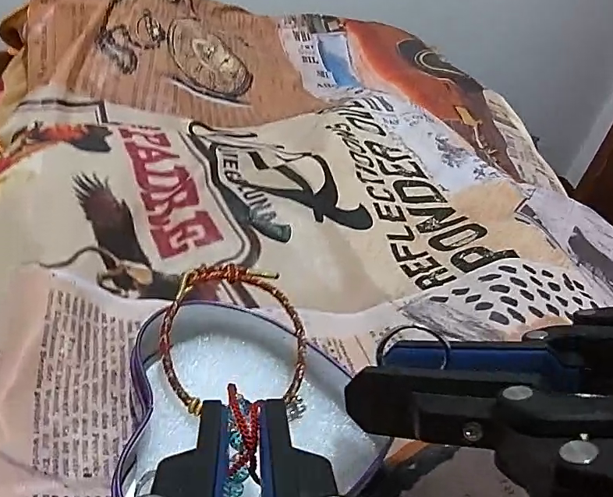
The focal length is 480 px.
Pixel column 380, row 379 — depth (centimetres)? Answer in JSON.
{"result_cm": 12}

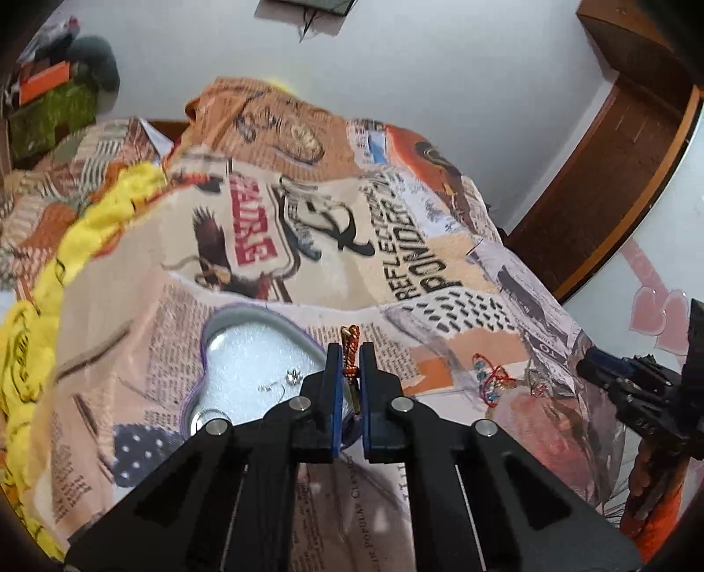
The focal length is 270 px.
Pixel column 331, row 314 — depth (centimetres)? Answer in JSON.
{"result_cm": 23}

